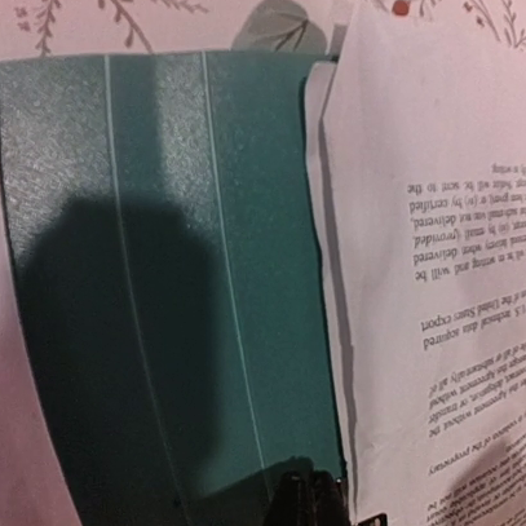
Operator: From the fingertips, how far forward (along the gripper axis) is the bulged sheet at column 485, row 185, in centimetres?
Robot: 5.4 cm
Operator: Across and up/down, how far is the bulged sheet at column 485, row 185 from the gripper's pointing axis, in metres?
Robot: Right 0.051 m, up 0.057 m
